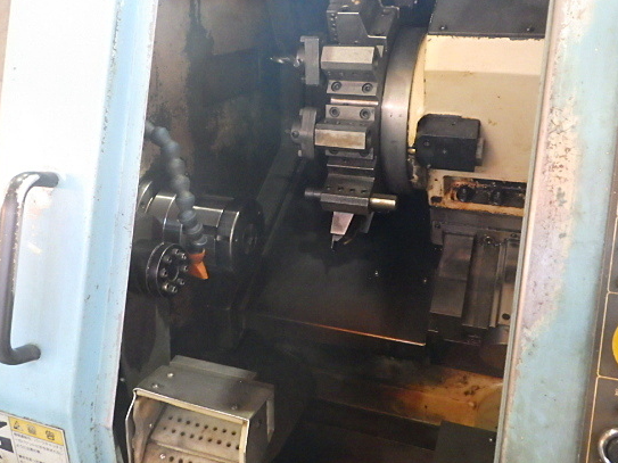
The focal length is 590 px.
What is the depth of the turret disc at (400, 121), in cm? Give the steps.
Opposite edges: (406, 28), (392, 192)
Physical size ≈ 30.6 cm
Size in the image = sqrt((406 - 392)^2 + (192 - 28)^2) = 165 px
Distance = focal length * physical size / size in the image = 590 * 30.6 / 165 = 109.4 cm
